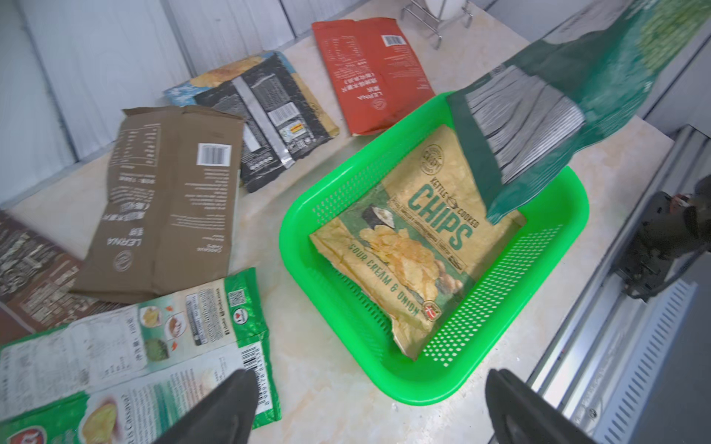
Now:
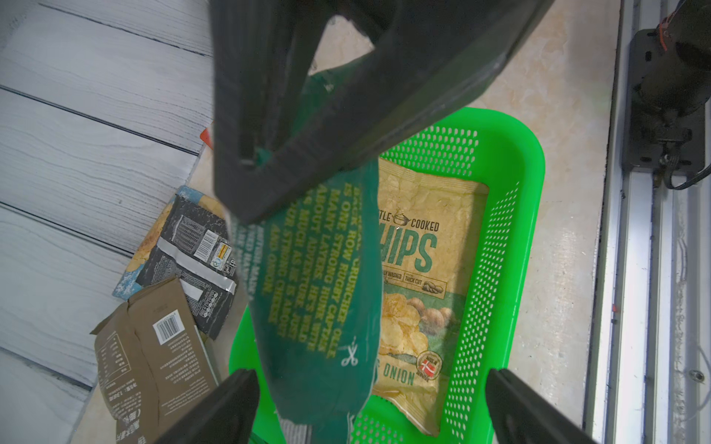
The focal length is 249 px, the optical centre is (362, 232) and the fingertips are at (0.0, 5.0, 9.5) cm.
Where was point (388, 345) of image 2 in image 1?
[407, 280]
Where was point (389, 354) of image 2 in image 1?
[406, 286]
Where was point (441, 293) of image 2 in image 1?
[460, 270]
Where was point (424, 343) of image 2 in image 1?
[434, 295]
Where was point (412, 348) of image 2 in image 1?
[424, 292]
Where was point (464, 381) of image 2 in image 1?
[453, 338]
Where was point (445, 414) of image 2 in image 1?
[426, 350]
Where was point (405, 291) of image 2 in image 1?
[435, 252]
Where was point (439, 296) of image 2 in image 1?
[457, 271]
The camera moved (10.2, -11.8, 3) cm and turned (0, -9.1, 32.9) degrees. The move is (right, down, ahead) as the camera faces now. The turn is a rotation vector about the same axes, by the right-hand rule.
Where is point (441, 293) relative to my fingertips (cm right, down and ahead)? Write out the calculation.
In image 1: (460, 270)
Lens distortion: small
With the camera's turn undone = (460, 270) rotated by (0, 9.1, -32.9) degrees = (513, 197)
Parallax in y = 197 − 293 = -96 px
Pixels from centre = 197 − 232 = -35 px
Depth = (focal length × move down − pixels from centre × move ahead) / parallax = (249 × (-11.8) − (-35) × 3) / (-96) = (-2938.2 − (-105)) / (-96) = -2833.2 / (-96) = 29.5 cm
Right of the camera ≈ 9.4 cm
Down from the camera ≈ 6.8 cm
Offset = (right, down, depth) − fingertips = (9.4, 6.8, 29.5) − (0.0, 5.0, 9.5) = (9.4, 1.8, 20.0) cm
Between the fingers? no
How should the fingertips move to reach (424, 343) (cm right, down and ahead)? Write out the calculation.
In image 1: (434, 295)
Lens distortion: small
With the camera's turn undone = (434, 295) rotated by (0, 9.1, -32.9) degrees = (502, 235)
Parallax in y = 235 − 343 = -108 px
Pixels from centre = 235 − 232 = 3 px
Depth = (focal length × move down − pixels from centre × move ahead) / parallax = (249 × (-11.8) − 3 × 3) / (-108) = (-2938.2 − 9) / (-108) = -2947.2 / (-108) = 27.3 cm
Right of the camera ≈ 6.8 cm
Down from the camera ≈ 11.4 cm
Offset = (right, down, depth) − fingertips = (6.8, 11.4, 27.3) − (0.0, 5.0, 9.5) = (6.8, 6.4, 17.8) cm
Between the fingers? no
